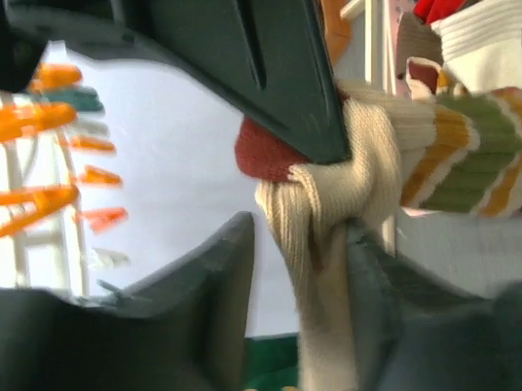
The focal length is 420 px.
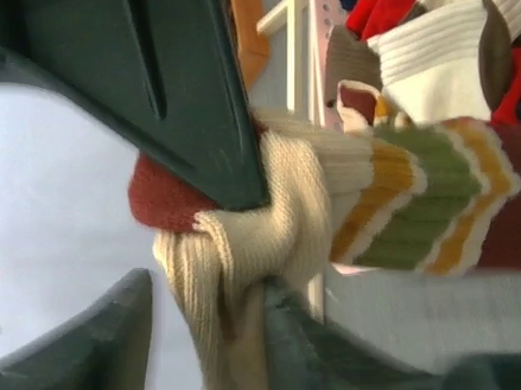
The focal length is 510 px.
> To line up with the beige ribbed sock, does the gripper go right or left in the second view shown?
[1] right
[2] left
[1]
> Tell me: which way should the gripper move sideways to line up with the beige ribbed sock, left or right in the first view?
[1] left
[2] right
[2]
